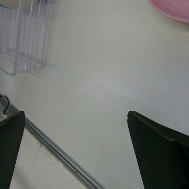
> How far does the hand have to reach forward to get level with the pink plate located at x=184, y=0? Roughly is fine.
18 centimeters
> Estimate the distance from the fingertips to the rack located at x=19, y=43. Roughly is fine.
34 centimeters
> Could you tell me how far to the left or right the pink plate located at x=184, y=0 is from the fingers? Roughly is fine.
right by 16 centimeters
